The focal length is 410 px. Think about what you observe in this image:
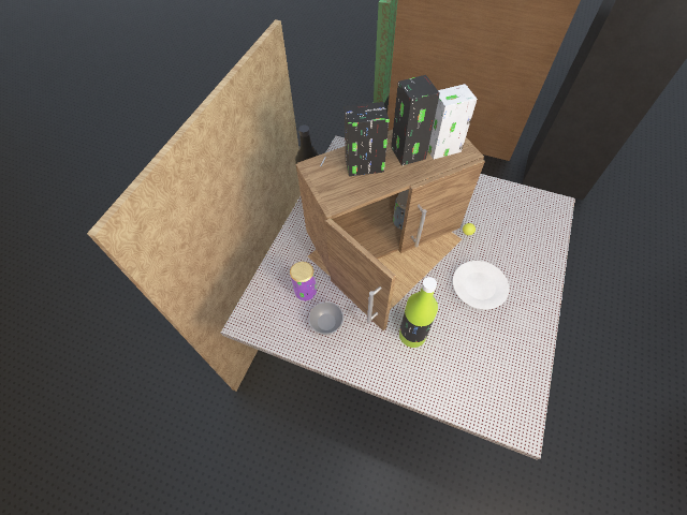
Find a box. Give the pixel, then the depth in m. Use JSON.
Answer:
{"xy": [365, 138], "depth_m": 0.972}

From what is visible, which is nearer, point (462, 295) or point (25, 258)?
point (462, 295)

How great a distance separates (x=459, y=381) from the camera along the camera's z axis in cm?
108.9

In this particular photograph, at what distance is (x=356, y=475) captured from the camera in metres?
1.747

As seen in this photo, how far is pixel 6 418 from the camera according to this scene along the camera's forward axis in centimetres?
189.2

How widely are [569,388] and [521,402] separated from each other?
3.534 feet

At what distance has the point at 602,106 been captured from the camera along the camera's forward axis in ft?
6.634

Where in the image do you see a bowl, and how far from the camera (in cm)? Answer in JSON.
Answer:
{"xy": [325, 318], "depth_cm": 118.7}

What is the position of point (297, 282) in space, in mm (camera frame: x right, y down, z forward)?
(-124, 68, 1125)

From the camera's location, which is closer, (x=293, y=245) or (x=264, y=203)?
(x=293, y=245)

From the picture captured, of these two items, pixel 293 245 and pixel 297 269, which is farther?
pixel 293 245

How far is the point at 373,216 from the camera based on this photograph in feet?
4.489

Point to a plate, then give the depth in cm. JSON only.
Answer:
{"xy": [481, 284], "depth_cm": 123.6}

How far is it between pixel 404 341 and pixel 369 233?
0.375 metres

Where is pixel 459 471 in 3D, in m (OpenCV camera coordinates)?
(0.492, 0.904, 1.750)

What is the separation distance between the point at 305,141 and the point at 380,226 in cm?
36.2

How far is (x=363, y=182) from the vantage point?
1.060 meters

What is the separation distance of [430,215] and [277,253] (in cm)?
48.8

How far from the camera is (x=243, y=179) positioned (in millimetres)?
1385

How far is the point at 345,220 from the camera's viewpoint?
4.464 ft
